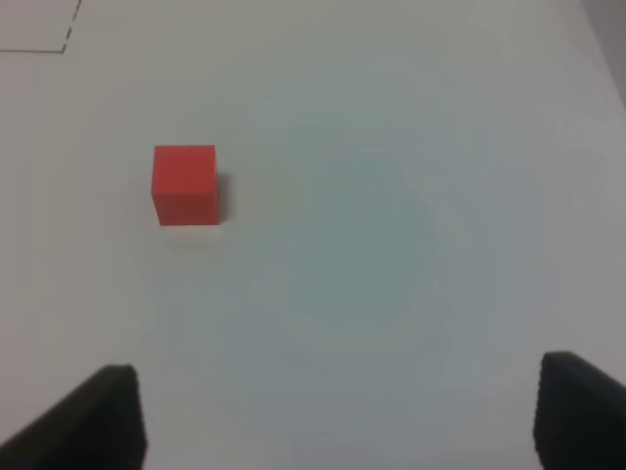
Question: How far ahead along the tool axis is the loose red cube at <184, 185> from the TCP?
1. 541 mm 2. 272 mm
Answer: 2.

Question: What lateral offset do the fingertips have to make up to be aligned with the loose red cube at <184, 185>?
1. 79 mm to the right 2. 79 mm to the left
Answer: 2.

